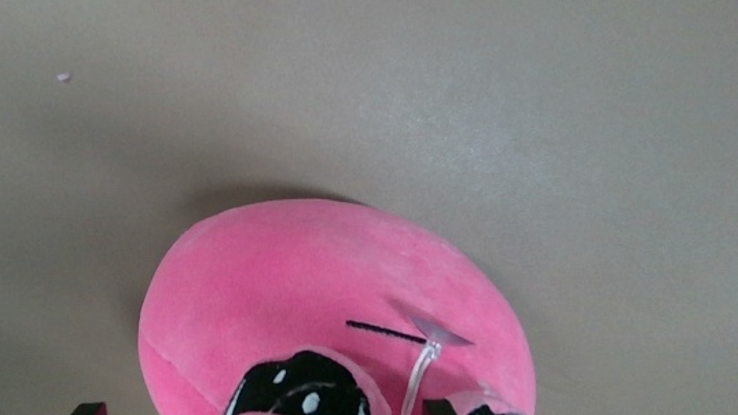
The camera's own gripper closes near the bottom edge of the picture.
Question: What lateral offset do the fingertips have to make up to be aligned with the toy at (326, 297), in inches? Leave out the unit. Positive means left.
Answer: -0.8

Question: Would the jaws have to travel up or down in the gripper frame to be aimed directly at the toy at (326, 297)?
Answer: up

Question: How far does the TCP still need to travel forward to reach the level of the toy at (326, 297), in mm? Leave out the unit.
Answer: 32

